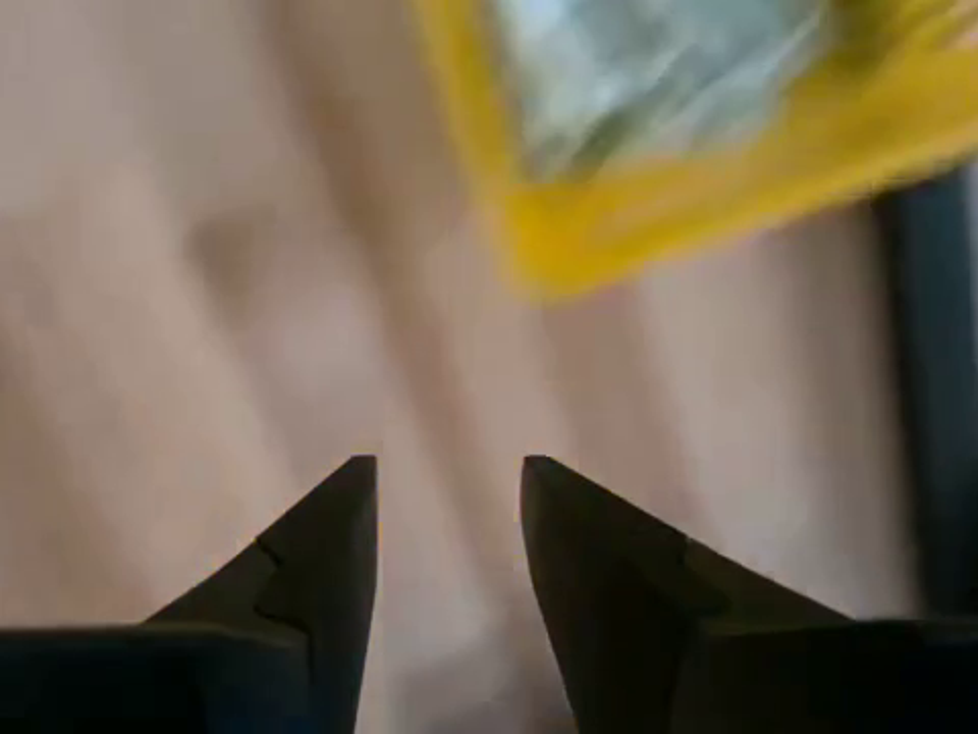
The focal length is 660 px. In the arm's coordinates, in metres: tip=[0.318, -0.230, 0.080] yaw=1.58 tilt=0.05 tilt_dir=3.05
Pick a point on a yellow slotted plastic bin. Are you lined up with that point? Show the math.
Yellow slotted plastic bin: at (879, 123)
Going straight down, the gripper lands at: (431, 338)
Error right in the image ≈ 0.090 m
Error up in the image ≈ 0.058 m
Image right, in the arm's axes = (cos(yaw), sin(yaw)) = (cos(1.58), sin(1.58)) = (-0.009, 1.000)
Image up, in the arm's axes = (-sin(yaw), cos(yaw)) = (-1.000, -0.009)
Move = error right × image right + error up × image up = 0.090 × (-0.009, 1.000) + 0.058 × (-1.000, -0.009) = (-0.059, 0.089) m
Target = tip + move = (0.318, -0.230) + (-0.059, 0.089) = (0.259, -0.141) m
Length of the move = √((-0.059)² + 0.089²) = 0.107 m
Lined up (within 0.02 m)? 0.107 ≥ 0.02, so no
